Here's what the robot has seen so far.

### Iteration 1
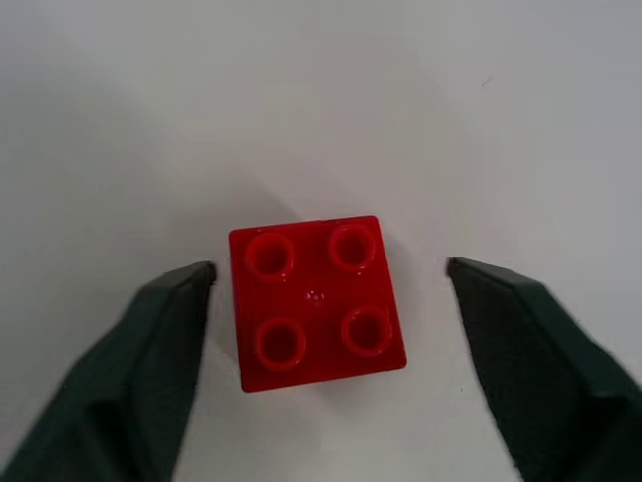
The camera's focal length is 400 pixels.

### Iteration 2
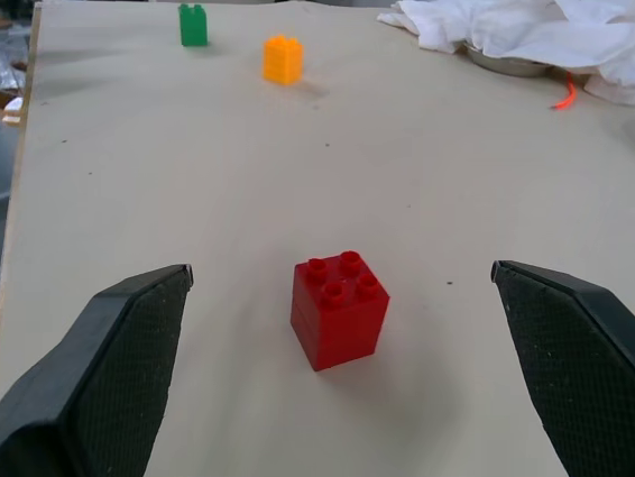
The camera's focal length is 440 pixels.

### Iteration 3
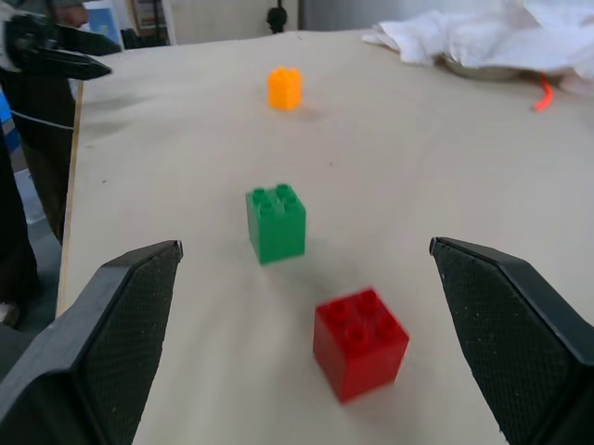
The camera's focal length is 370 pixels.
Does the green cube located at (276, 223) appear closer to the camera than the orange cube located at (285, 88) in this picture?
Yes
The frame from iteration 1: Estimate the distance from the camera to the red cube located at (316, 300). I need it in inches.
3.4 in
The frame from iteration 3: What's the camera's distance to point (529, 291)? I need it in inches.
2.7 in
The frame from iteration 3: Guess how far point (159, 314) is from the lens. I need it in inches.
3.3 in
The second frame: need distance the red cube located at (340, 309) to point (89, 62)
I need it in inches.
17.1 in
